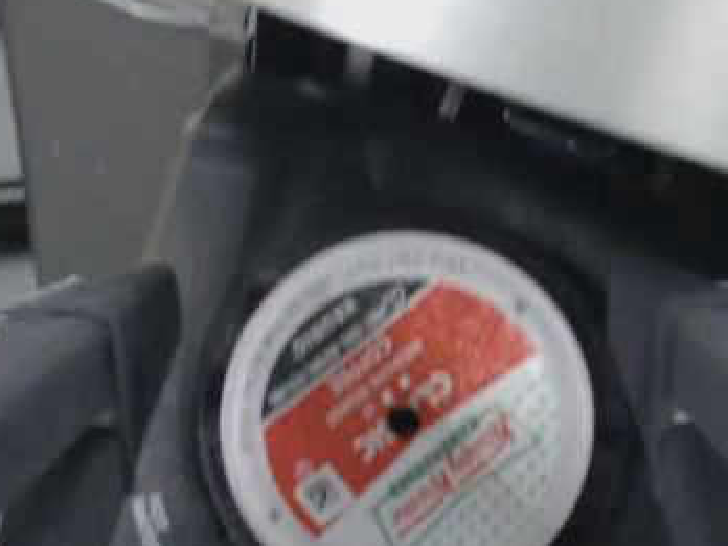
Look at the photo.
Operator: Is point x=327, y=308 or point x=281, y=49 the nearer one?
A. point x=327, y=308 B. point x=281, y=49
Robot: A
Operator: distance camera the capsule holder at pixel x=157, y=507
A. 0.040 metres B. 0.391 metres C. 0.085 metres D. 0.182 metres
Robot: D
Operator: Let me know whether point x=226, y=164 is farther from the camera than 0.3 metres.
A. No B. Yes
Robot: A
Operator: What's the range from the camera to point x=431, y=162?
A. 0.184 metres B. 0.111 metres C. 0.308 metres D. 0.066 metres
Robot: A
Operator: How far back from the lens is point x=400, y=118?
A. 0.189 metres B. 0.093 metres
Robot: A
